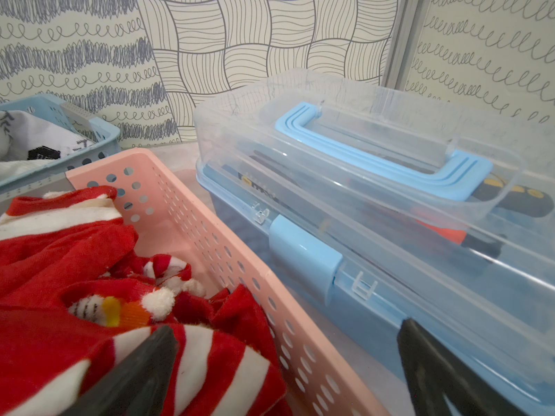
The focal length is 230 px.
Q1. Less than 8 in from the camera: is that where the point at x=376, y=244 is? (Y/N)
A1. Y

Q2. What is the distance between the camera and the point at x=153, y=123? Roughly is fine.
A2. 16 in

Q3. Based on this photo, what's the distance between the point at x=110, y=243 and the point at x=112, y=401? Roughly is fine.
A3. 5 in

